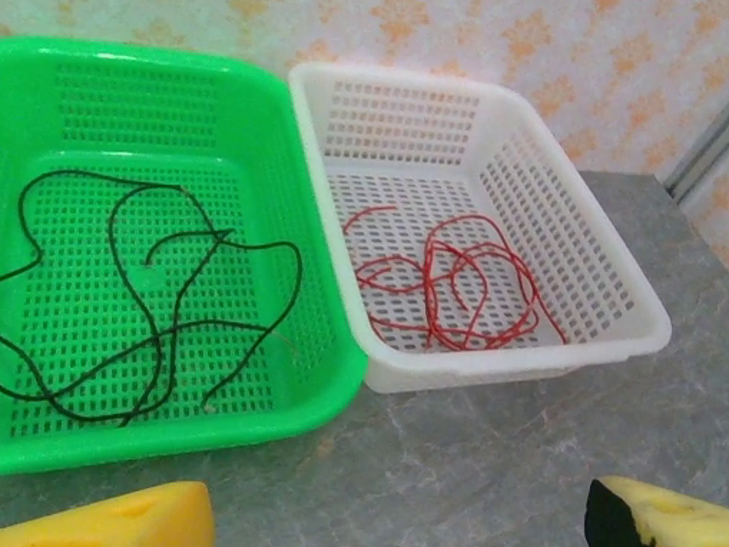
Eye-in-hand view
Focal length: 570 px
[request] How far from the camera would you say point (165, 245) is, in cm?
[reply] 48.6 cm.
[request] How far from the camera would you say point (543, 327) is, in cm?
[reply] 52.7 cm.
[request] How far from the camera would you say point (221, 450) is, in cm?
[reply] 38.8 cm.
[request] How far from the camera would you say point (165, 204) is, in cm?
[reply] 51.9 cm.
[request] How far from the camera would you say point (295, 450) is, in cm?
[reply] 40.1 cm.
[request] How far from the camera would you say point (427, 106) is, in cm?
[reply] 60.6 cm.
